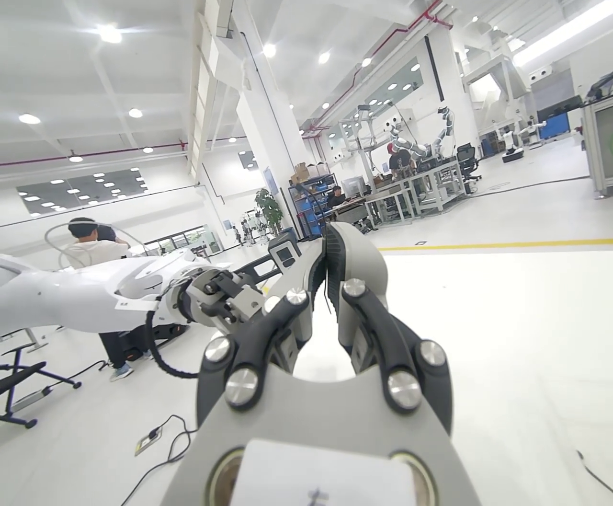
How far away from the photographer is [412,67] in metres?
6.06

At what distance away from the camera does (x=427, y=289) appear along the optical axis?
47.7cm

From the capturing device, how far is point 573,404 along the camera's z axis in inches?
7.90

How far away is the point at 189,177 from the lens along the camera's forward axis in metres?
7.14

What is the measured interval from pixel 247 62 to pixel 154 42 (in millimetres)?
1781

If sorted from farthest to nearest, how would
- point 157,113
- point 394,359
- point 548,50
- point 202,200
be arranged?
point 202,200 > point 157,113 > point 548,50 > point 394,359

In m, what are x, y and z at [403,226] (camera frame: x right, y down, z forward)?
(1.417, -0.174, 3.824)

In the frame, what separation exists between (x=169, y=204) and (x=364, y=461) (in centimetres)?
837.7

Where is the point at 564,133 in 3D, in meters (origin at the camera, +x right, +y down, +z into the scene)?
(5.461, -2.341, 4.861)

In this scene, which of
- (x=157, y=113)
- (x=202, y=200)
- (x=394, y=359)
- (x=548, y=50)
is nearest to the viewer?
(x=394, y=359)

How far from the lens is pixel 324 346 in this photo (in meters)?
0.41

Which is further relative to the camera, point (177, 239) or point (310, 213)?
point (177, 239)

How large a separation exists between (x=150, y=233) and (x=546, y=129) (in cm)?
1082.2

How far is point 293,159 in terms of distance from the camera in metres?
5.14

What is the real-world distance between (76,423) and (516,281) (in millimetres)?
2986

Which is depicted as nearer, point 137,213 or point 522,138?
point 522,138

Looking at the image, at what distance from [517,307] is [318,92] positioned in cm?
780.0

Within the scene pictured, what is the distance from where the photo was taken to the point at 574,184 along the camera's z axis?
2.86m

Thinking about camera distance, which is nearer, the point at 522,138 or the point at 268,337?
the point at 268,337

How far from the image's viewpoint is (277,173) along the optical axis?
4984mm

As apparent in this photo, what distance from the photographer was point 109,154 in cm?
610.8

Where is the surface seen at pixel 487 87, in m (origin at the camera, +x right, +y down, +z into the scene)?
(3.975, -3.638, 5.233)

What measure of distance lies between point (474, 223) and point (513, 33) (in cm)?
575.7
